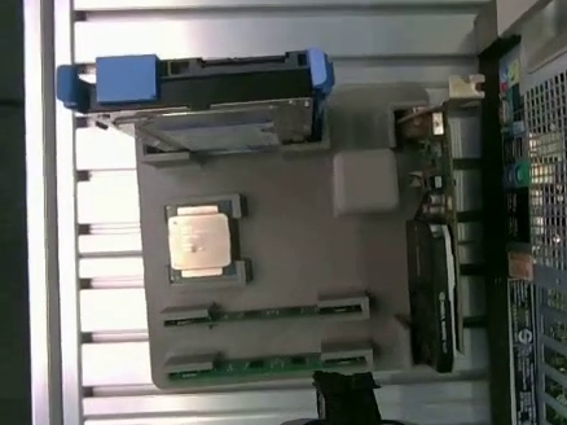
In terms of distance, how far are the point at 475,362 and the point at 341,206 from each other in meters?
0.212

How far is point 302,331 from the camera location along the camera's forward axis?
372 millimetres

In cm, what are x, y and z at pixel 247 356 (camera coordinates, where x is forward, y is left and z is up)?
(37.4, 2.5, -10.5)

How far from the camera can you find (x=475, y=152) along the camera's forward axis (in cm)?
37.3

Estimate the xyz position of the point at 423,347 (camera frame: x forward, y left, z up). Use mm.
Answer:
(324, -91, -87)

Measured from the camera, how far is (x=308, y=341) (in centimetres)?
37.2

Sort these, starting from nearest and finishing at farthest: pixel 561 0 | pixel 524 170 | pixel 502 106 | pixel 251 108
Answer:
pixel 251 108
pixel 561 0
pixel 524 170
pixel 502 106

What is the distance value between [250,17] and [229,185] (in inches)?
5.09

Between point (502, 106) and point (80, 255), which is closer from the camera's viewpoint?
point (502, 106)

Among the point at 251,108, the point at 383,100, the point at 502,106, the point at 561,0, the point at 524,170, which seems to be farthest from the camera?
the point at 383,100

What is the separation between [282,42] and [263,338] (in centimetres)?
22.1

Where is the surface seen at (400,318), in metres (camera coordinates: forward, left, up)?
(0.364, -0.085, -0.076)

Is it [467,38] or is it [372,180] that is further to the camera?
[467,38]

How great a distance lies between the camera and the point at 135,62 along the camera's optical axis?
225mm

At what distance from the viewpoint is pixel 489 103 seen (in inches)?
14.08

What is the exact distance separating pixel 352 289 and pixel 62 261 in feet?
0.705

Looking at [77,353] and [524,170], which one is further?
[77,353]

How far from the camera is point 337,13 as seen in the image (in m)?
0.383

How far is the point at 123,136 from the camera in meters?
0.386

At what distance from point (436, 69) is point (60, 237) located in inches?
12.17

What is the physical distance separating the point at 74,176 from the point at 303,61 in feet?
0.767

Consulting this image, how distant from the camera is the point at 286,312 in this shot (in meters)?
0.369

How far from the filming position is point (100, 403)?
38.6 cm
